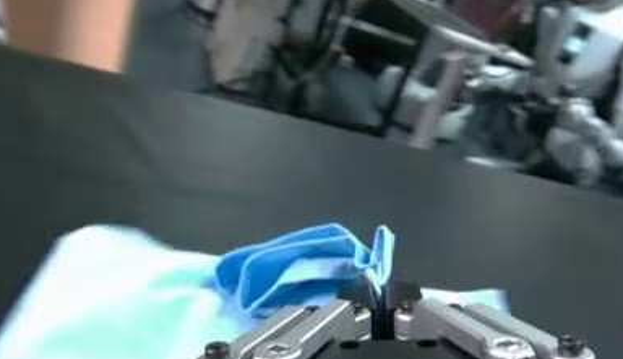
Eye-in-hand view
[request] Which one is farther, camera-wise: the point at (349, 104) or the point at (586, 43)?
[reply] point at (349, 104)
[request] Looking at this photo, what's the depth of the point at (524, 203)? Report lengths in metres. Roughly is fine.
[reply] 0.7
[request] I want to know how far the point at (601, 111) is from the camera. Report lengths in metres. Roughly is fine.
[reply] 1.9
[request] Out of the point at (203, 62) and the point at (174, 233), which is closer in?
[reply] point at (174, 233)
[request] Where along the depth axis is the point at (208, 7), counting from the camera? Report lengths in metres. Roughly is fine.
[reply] 3.5
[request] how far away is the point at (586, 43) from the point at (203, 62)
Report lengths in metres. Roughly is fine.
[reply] 2.0
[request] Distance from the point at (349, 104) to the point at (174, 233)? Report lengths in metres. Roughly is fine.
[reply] 2.9
